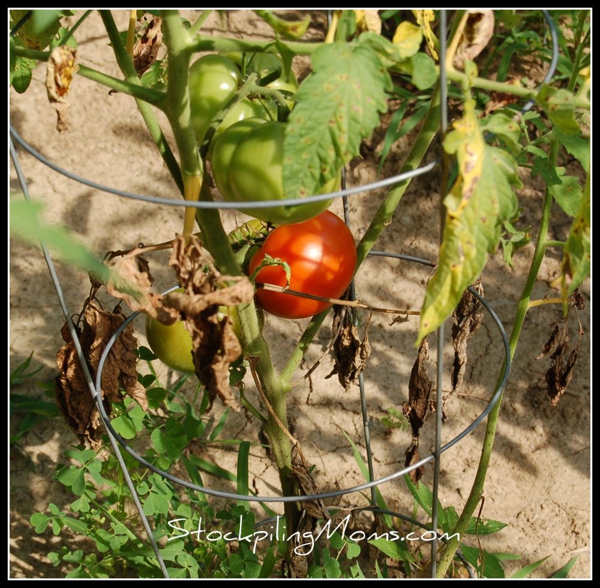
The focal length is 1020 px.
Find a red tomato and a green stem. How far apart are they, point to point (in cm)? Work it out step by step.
Red tomato: pixel (307, 264), depth ≈ 66.4 cm
Green stem: pixel (494, 411), depth ≈ 72.8 cm
Gap in the image plane ≈ 16.9 cm
Depth gap = 72.8 − 66.4 = 6.4 cm
Distance = √(gap in the image plane² + depth gap²) = √(16.9² + 6.4²) = 18.1 cm
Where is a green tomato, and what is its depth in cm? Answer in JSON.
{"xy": [263, 174], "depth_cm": 56.8}
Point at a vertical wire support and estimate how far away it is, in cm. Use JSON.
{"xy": [440, 329], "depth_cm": 57.7}
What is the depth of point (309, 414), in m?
1.014
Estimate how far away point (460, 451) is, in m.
0.989
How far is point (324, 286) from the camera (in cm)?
67.5
